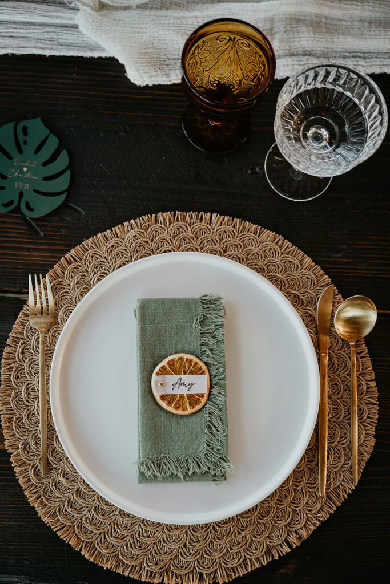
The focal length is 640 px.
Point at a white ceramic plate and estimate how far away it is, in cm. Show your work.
Location: (249, 376)
Opposite edges: (50, 385), (317, 388)
Size in the image = sqrt((317 - 50)^2 + (388 - 385)^2) = 267 px
True size: about 27.4 cm
Depth = focal length * true size / size in the image = 640 * 27.4 / 267 = 65.7 cm
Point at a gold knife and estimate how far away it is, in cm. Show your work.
Location: (324, 356)
Opposite edges: (322, 495), (331, 284)
Size in the image = sqrt((331 - 322)^2 + (495 - 284)^2) = 211 px
True size: about 22.7 cm
Depth = focal length * true size / size in the image = 640 * 22.7 / 211 = 68.9 cm
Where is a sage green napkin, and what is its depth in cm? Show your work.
Location: (169, 429)
Opposite edges: (180, 297), (184, 480)
Size in the image = sqrt((184 - 180)^2 + (480 - 297)^2) = 183 px
True size: about 17.9 cm
Depth = focal length * true size / size in the image = 640 * 17.9 / 183 = 62.6 cm
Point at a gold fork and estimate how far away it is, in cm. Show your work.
Location: (43, 324)
Opposite edges: (41, 275), (44, 475)
Size in the image = sqrt((44 - 41)^2 + (475 - 275)^2) = 200 px
True size: about 21.1 cm
Depth = focal length * true size / size in the image = 640 * 21.1 / 200 = 67.5 cm
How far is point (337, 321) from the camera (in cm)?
68.9
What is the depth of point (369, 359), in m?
0.699
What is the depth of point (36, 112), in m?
0.724
